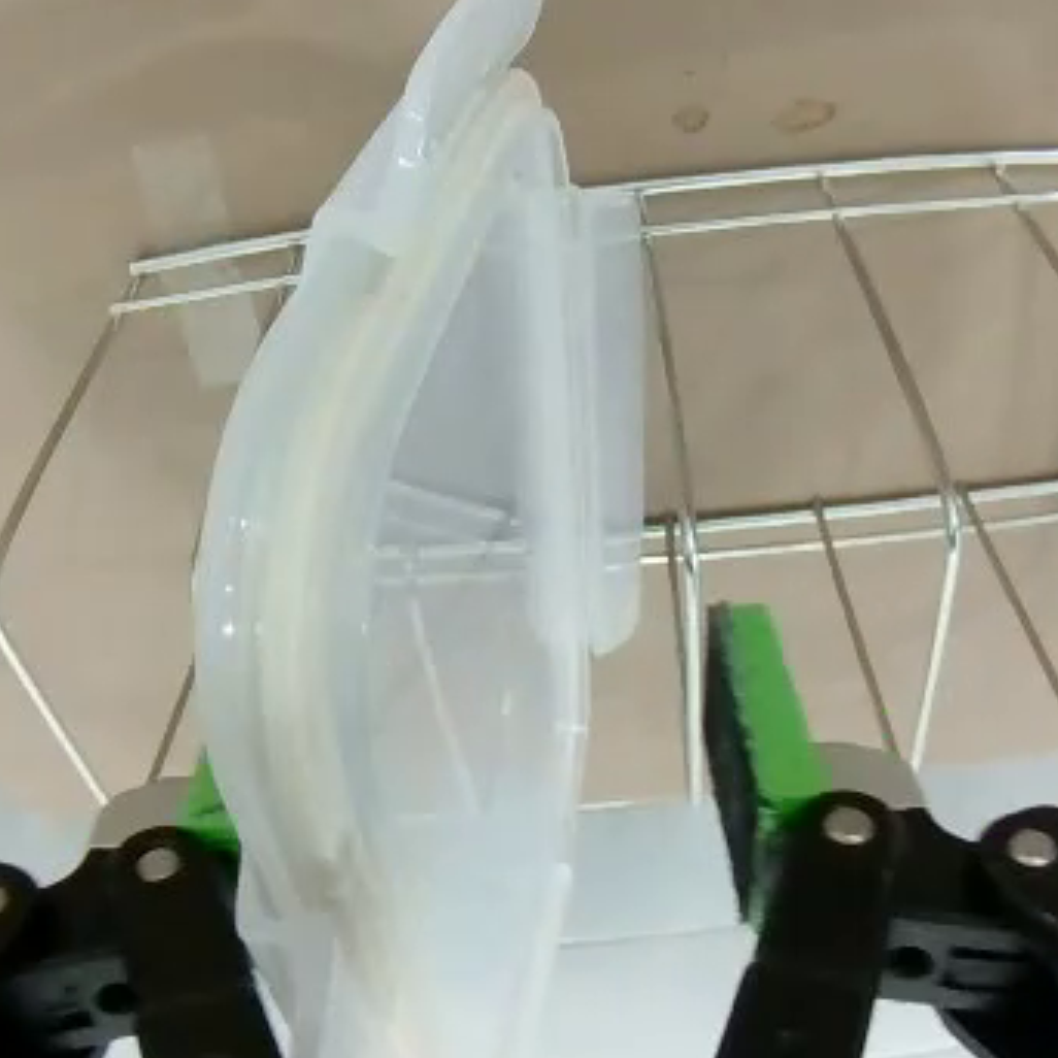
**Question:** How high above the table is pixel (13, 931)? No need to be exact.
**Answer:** 167 mm

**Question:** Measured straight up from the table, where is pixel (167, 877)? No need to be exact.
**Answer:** 158 mm

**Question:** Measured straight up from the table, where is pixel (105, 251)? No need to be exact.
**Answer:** 0 mm

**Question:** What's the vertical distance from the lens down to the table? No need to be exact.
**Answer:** 211 mm

